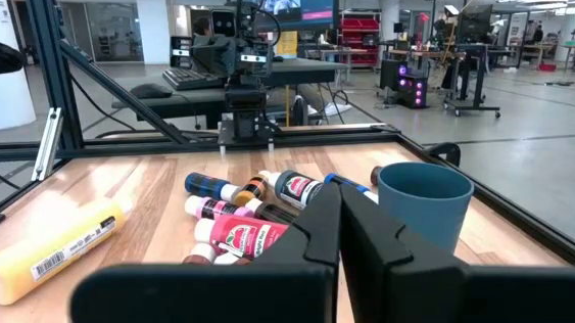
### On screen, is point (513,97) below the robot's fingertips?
no

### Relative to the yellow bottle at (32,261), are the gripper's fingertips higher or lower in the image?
higher

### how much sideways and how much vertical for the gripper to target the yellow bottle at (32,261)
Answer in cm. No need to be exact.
29 cm left, 17 cm down

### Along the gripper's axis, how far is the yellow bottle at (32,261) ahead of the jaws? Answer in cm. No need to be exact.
17 cm

